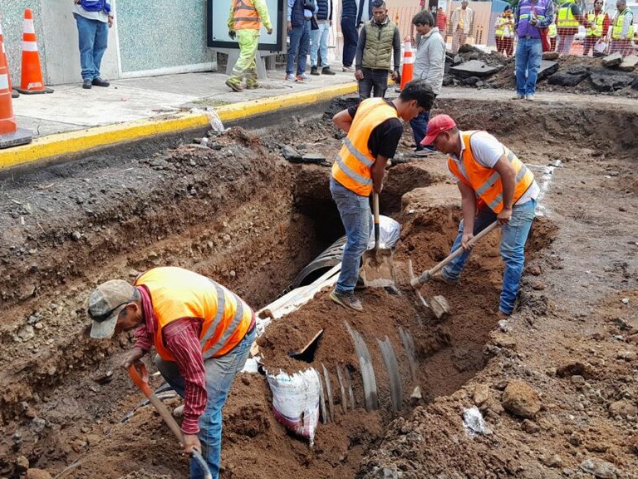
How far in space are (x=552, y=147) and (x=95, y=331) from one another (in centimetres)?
907

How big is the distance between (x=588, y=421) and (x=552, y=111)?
27.4 ft

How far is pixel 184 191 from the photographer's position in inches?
231

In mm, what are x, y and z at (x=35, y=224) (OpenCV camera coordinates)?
(-2103, -108, 4499)

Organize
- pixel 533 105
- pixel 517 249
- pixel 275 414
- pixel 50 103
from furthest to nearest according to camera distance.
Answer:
pixel 533 105
pixel 50 103
pixel 517 249
pixel 275 414

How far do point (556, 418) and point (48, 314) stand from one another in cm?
358

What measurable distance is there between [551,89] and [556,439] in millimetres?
11711

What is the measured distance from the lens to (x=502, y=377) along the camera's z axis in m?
3.72

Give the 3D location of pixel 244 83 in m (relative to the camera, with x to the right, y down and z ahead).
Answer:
(-1.23, -2.57, 9.98)

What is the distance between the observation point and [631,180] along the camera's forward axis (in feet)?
26.9

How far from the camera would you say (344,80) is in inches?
472

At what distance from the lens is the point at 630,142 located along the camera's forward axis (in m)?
9.89

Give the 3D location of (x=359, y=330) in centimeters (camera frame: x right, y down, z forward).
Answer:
(33, 75, 501)

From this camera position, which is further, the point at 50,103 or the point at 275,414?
the point at 50,103

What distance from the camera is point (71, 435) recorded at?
4505 mm

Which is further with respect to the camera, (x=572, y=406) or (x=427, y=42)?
(x=427, y=42)

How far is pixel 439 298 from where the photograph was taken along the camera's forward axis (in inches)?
214

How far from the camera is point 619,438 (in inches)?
125

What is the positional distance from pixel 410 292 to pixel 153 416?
8.44ft

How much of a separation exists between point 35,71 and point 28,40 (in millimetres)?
370

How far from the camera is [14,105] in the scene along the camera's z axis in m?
6.87

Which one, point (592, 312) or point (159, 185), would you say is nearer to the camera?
point (592, 312)

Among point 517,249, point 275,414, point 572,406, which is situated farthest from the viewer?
point 517,249
